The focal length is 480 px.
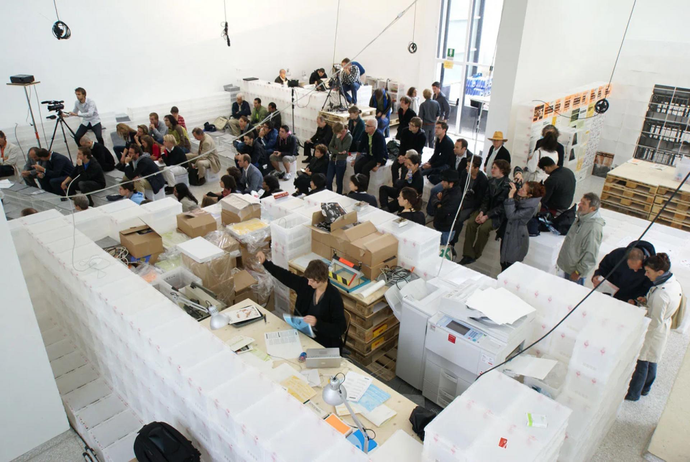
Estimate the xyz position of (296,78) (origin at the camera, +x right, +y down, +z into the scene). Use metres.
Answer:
(-1.27, -4.00, 12.73)

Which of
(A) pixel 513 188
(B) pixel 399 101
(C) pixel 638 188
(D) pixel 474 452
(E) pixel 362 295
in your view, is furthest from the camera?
(B) pixel 399 101

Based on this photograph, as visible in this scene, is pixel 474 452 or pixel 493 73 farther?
pixel 493 73

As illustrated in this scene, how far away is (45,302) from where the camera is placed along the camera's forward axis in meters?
4.54

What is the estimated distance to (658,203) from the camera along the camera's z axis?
6914 millimetres

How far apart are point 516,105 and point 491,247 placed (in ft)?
8.65

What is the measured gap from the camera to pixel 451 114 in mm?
12578

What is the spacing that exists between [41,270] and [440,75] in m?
10.7

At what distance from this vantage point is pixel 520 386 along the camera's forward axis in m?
2.73

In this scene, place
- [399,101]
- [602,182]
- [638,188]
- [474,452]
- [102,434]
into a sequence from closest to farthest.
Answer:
[474,452] < [102,434] < [638,188] < [602,182] < [399,101]

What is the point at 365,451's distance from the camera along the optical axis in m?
2.77

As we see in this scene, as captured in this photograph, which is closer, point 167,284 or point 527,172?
point 167,284

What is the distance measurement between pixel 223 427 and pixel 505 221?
393cm

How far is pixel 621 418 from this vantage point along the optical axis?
4.02 metres

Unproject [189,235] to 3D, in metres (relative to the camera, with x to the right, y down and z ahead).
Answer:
(-1.59, 0.05, 4.97)

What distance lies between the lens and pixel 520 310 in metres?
3.34

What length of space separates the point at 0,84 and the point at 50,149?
1.38 meters

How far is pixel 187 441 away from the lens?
109 inches

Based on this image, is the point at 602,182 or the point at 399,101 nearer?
the point at 602,182

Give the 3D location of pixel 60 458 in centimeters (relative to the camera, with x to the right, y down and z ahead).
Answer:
(-206, 165, 351)

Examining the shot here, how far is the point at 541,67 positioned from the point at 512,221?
355 cm

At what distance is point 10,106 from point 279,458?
9098mm

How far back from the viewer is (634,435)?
3.88 metres
